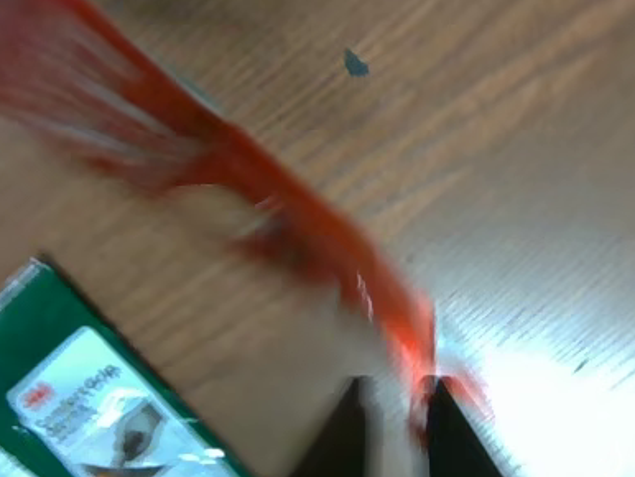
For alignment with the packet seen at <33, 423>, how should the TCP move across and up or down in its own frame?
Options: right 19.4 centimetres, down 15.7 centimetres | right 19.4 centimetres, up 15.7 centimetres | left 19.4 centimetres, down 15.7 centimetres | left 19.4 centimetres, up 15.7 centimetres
left 19.4 centimetres, down 15.7 centimetres
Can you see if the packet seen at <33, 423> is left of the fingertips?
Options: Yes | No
Yes
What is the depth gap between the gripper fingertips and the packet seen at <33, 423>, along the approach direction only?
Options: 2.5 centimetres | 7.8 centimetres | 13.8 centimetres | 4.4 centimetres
13.8 centimetres
